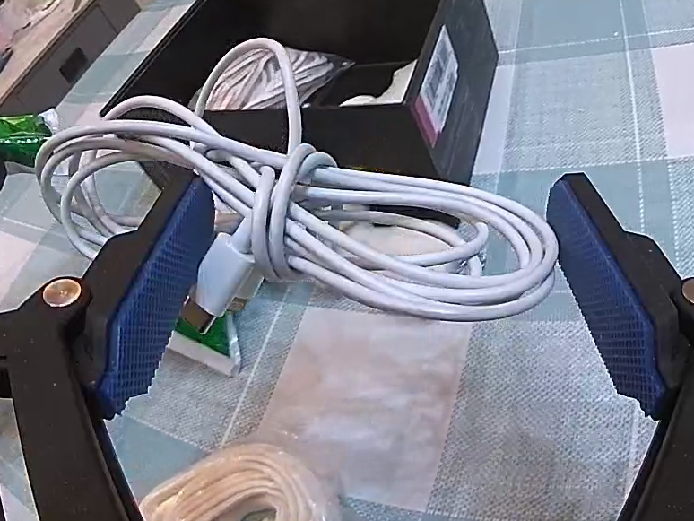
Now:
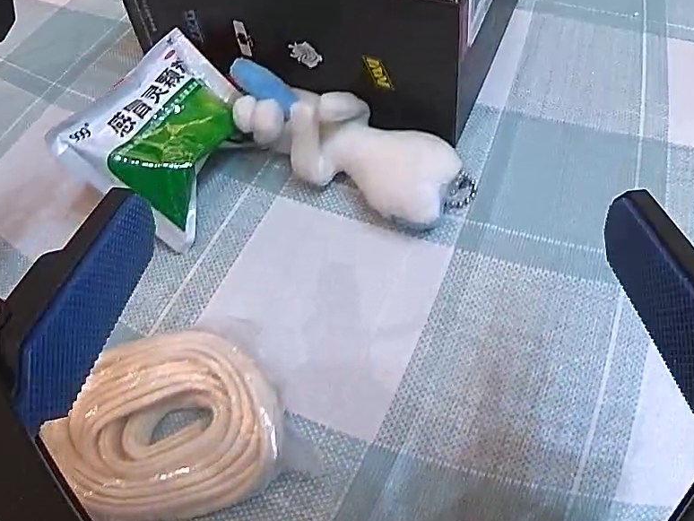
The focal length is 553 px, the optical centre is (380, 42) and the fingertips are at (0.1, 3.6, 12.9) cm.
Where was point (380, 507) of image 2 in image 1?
out of view
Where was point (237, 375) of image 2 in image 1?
[288, 475]
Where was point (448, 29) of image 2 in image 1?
[406, 127]
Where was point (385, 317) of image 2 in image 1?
[418, 398]
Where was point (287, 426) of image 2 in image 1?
[344, 510]
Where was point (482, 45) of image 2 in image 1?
[459, 121]
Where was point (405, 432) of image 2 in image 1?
[453, 498]
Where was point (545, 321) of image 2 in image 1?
[569, 370]
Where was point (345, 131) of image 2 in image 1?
[352, 237]
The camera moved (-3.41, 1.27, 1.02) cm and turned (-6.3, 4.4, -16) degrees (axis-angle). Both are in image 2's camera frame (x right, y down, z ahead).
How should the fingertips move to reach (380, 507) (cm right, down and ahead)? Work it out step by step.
Same point in image 1: out of view, so can't triangulate
Estimated depth ~ 11.7 cm
Right of the camera ~ 0.0 cm
Down from the camera ~ 13.4 cm
From the fingertips = (right, down, depth) - fingertips = (0.0, 13.4, 11.7) - (0.1, 3.6, 12.9) = (-0.1, 9.8, -1.2) cm
If I closed now, would that point be between the fingertips? no
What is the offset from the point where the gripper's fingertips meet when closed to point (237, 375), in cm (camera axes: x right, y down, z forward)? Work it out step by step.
Same point in image 1: (288, 475)
Lens distortion: too large to triangulate
Estimated depth ~ 13.4 cm
Right of the camera ~ -4.1 cm
Down from the camera ~ 9.6 cm
From the fingertips = (right, down, depth) - fingertips = (-4.1, 9.6, 13.4) - (0.1, 3.6, 12.9) = (-4.2, 6.0, 0.5) cm
If I closed now, would that point be between the fingertips? no
